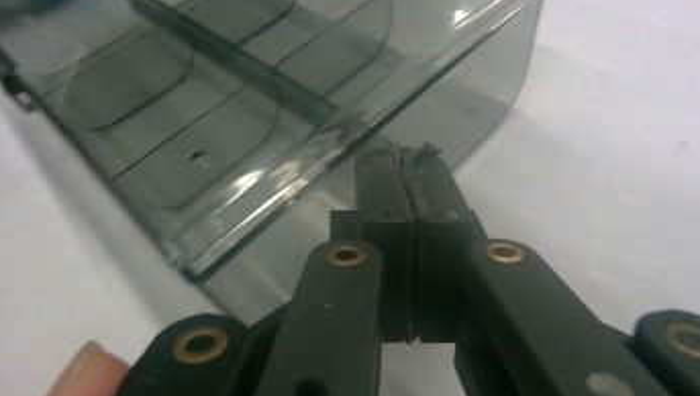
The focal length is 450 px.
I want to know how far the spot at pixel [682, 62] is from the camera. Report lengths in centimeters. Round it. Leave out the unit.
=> 16
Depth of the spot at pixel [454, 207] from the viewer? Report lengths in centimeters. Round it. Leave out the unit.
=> 8
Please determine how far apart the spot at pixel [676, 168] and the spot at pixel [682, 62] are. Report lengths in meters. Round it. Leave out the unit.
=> 0.05
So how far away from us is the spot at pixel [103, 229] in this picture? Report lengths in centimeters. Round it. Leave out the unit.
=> 15
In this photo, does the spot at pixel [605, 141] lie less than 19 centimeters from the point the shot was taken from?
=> yes
